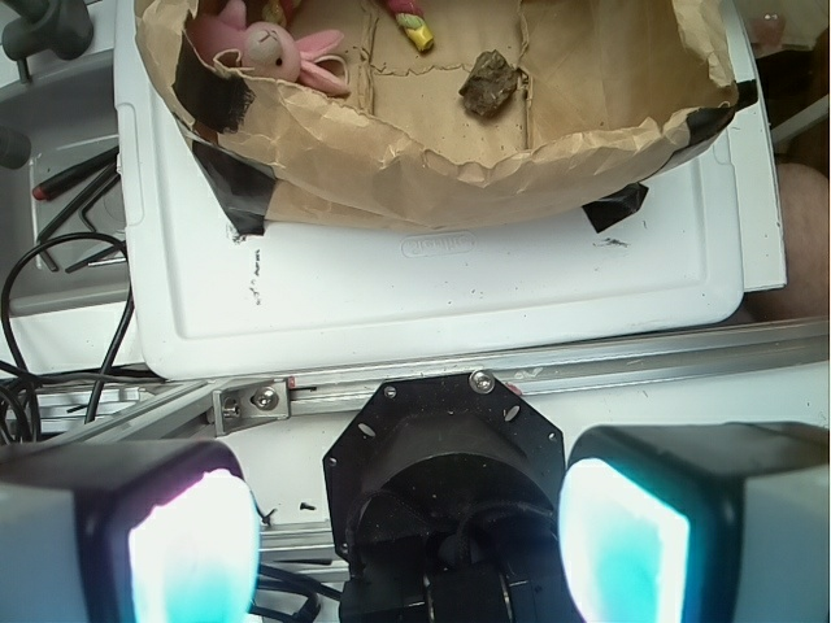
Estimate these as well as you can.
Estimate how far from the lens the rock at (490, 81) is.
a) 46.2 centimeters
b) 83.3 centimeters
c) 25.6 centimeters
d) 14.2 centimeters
c)
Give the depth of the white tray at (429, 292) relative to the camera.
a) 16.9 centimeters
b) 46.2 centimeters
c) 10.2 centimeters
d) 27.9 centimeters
d)
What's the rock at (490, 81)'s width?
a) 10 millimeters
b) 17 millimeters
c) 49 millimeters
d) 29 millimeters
d)
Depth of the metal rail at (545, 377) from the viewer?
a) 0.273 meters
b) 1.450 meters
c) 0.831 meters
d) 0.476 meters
a)
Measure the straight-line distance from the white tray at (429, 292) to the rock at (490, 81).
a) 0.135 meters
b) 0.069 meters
a)
